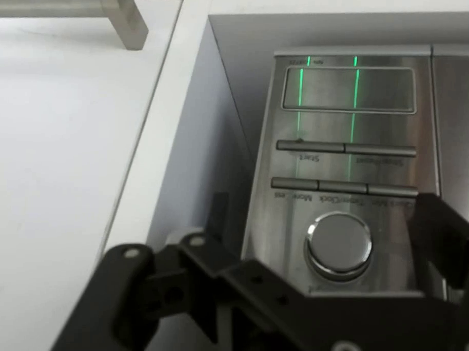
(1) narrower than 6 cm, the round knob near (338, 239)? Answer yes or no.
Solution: yes
